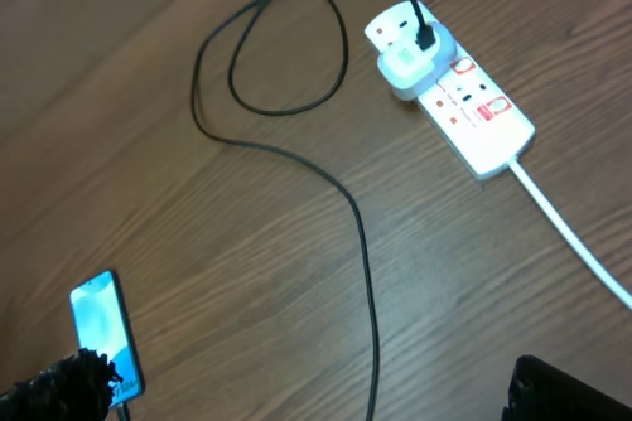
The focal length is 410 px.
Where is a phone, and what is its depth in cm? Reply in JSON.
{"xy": [96, 296], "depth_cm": 50.9}
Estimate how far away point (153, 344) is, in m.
0.477
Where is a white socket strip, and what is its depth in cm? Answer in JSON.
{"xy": [483, 125], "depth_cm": 37.0}
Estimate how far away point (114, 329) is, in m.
0.490
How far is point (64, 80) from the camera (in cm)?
60.8
